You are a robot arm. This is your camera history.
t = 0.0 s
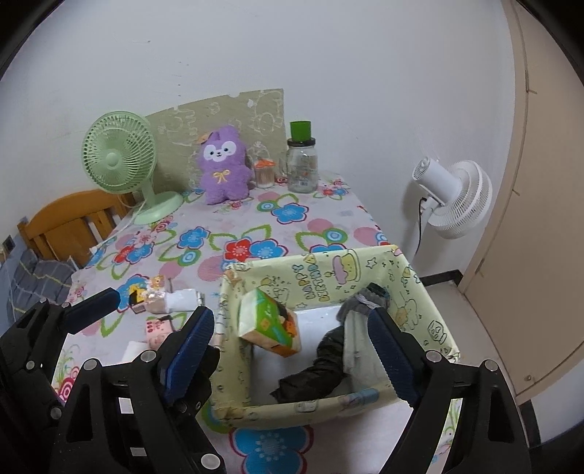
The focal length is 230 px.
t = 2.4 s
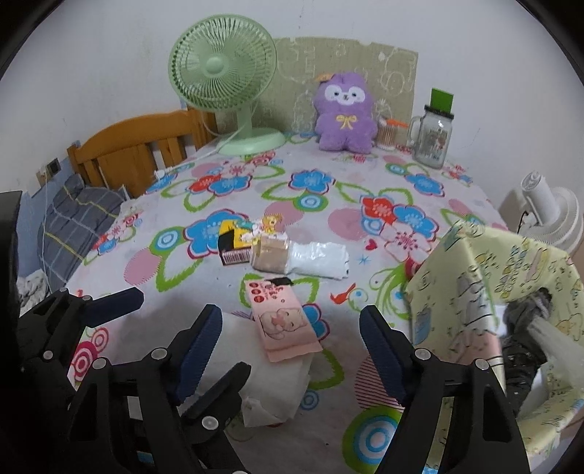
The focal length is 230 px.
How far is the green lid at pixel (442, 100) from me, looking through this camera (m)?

Approx. 0.312 m.

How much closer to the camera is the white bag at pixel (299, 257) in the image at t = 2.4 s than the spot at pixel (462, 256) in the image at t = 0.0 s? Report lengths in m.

0.830 m.

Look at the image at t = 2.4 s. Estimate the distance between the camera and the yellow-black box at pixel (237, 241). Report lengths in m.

Approx. 0.229 m.

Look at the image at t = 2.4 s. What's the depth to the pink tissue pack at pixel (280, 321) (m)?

Approx. 0.166 m.

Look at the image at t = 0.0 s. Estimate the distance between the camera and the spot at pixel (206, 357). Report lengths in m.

Approx. 0.102 m.

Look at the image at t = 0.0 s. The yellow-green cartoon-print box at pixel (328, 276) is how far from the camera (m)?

Approx. 0.252 m.

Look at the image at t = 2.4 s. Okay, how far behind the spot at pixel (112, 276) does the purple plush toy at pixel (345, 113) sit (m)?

Approx. 0.182 m.

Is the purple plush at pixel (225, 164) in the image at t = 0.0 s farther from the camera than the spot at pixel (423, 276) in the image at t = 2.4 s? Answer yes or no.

Yes.

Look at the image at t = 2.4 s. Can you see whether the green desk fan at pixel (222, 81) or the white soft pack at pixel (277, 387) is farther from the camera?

The green desk fan.

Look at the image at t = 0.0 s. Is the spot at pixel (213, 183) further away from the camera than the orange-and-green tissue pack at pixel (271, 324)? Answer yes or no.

Yes.

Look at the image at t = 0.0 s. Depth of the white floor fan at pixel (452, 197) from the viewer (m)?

Approx. 0.563 m.

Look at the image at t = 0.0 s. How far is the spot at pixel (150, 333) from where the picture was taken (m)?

Approx. 0.251 m.

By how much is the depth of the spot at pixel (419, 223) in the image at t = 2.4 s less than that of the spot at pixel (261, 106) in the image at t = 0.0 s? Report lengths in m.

0.275 m.

